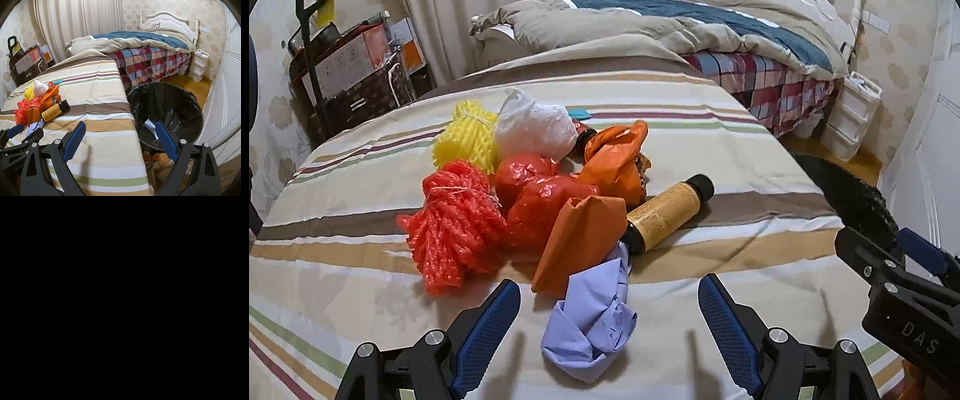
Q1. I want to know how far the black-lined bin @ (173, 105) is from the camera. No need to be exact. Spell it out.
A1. Three hundred forty-eight millimetres

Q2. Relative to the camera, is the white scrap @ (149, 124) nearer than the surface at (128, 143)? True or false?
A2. False

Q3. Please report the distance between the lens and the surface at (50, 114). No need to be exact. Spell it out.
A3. One hundred fifty millimetres

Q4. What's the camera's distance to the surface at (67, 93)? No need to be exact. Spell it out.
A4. Two hundred twenty millimetres

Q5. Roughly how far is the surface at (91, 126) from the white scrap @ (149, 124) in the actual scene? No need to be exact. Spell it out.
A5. Two hundred forty-six millimetres

